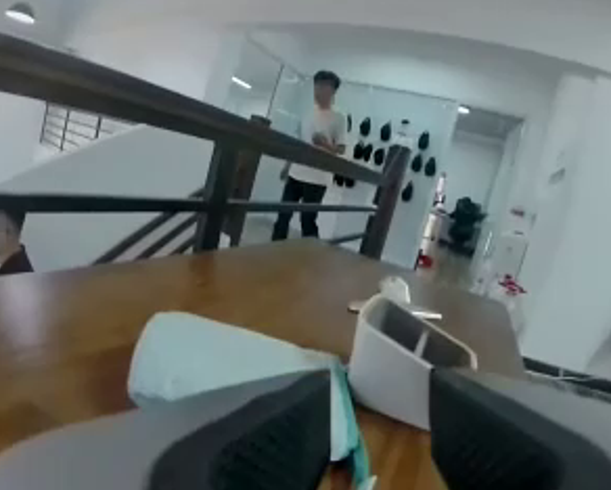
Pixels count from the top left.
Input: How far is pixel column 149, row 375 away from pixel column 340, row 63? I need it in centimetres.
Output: 461.9 centimetres
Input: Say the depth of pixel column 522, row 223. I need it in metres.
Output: 2.524 metres
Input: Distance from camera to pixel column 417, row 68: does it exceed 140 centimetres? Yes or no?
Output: yes
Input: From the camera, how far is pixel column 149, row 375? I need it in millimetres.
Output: 216 millimetres
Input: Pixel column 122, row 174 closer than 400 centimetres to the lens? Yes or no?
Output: yes
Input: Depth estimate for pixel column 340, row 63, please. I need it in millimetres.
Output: 3983 millimetres
